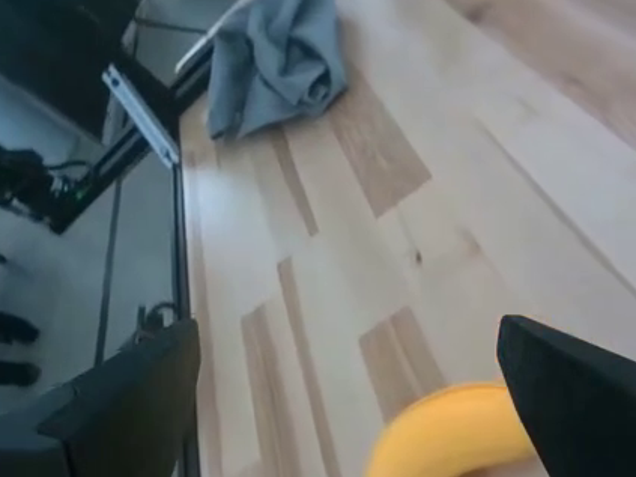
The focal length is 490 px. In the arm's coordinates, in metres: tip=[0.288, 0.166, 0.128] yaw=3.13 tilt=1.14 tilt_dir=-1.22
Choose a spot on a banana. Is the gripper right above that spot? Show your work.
Banana: pixel (453, 438)
Where the gripper would land: (546, 466)
Offset right in the image ≈ -0.027 m
Offset up in the image ≈ 0.010 m
Image right, in the arm's axes = (cos(yaw), sin(yaw)) = (cos(3.13), sin(3.13)) = (-1.000, 0.012)
Image up, in the arm's axes = (-sin(yaw), cos(yaw)) = (-0.012, -1.000)
Move = offset right × image right + offset up × image up = -0.027 × (-1.000, 0.012) + 0.010 × (-0.012, -1.000) = (0.027, -0.010) m
New position = tip + move = (0.288, 0.166) + (0.027, -0.010) = (0.315, 0.156) m
Distance to move = √(0.027² + (-0.010)²) = 0.029 m
Lined up (within 0.02 m)? 0.029 ≥ 0.02, so no
